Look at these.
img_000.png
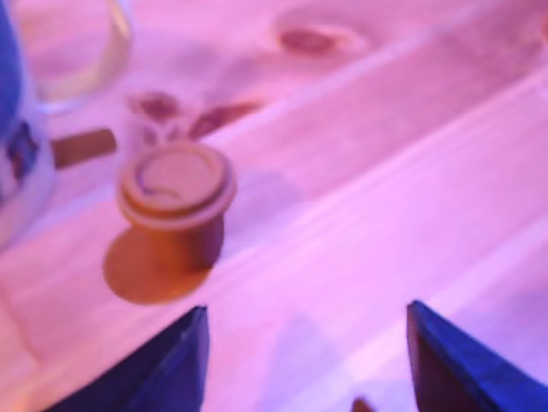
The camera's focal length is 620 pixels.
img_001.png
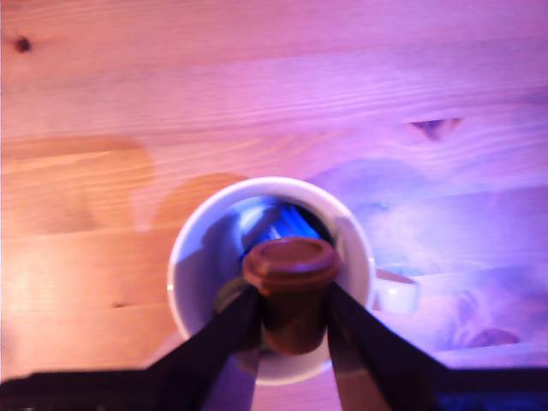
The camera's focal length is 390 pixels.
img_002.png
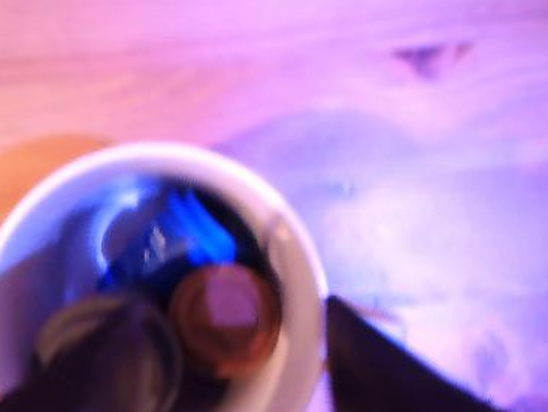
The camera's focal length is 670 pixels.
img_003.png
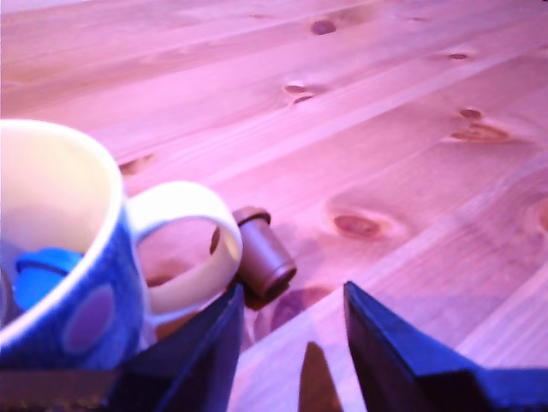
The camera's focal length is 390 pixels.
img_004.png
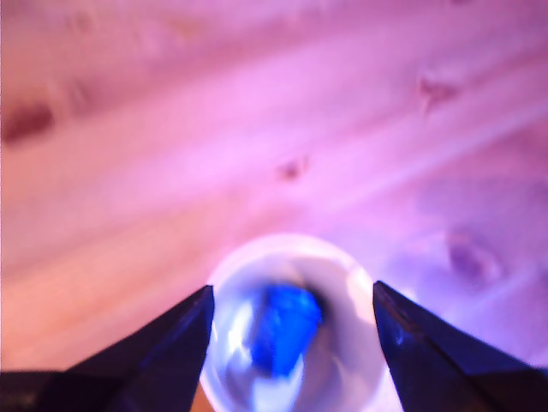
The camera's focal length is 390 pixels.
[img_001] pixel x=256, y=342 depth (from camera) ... 10.9 cm
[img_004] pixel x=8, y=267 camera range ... 24.0 cm
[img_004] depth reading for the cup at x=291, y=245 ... 17.7 cm
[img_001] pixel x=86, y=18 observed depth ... 23.6 cm
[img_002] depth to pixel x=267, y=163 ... 24.1 cm
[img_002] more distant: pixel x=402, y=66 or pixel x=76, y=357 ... pixel x=402, y=66
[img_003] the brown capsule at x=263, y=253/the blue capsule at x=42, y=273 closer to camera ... the blue capsule
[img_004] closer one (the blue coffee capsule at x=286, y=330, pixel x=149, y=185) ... the blue coffee capsule at x=286, y=330
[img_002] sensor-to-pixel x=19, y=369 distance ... 15.5 cm
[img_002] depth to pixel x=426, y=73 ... 25.0 cm
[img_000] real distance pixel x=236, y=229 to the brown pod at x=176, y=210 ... 3.7 cm
